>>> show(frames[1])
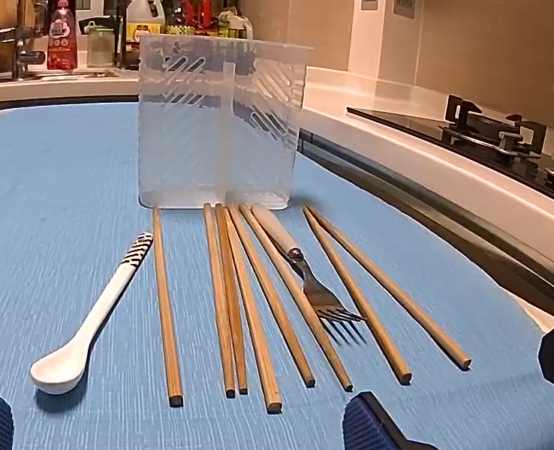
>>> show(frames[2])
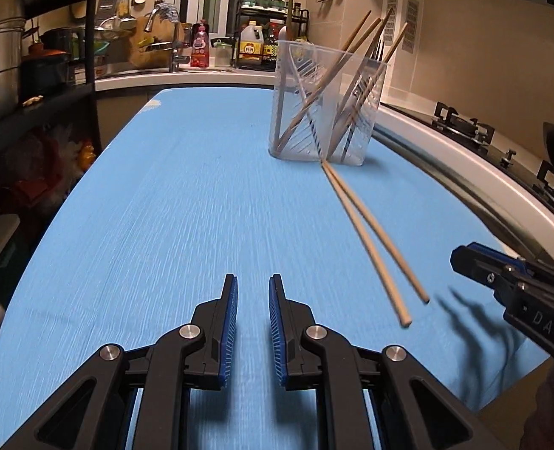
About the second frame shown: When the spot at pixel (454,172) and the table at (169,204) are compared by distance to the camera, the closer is the table at (169,204).
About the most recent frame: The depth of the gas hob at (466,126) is 579 mm.
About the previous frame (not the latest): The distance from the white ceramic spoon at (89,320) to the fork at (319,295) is 143 mm.
